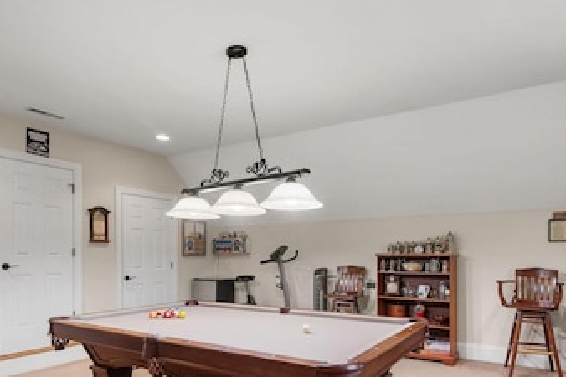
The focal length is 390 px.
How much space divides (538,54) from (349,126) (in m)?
1.88

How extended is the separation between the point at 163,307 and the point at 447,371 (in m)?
2.72

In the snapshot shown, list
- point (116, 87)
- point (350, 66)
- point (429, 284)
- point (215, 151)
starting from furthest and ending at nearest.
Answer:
point (215, 151)
point (429, 284)
point (116, 87)
point (350, 66)

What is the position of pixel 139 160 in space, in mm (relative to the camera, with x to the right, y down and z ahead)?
(-1836, -310, 5612)

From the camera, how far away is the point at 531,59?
2.73 metres

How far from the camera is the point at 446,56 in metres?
2.76

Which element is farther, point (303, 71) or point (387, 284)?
point (387, 284)

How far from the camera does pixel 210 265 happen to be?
6248mm

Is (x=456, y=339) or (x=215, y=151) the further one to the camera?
(x=215, y=151)

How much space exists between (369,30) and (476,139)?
179 cm

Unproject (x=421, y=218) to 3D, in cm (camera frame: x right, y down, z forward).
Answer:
(164, 37, 443)

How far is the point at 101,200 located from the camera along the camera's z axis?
514 cm

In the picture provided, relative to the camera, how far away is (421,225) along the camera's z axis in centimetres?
442

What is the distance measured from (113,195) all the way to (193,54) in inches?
116

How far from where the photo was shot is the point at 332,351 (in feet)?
5.98

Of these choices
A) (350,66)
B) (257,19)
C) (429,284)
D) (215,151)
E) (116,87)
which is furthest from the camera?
(215,151)

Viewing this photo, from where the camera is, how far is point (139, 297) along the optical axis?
17.5 ft

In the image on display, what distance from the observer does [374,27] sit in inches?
98.1

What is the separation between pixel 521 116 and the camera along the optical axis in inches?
131

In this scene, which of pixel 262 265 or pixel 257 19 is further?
pixel 262 265

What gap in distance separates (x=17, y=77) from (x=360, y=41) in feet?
8.83

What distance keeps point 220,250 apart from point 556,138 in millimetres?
4626

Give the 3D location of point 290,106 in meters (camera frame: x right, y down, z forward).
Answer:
(0.11, -0.72, 3.79)
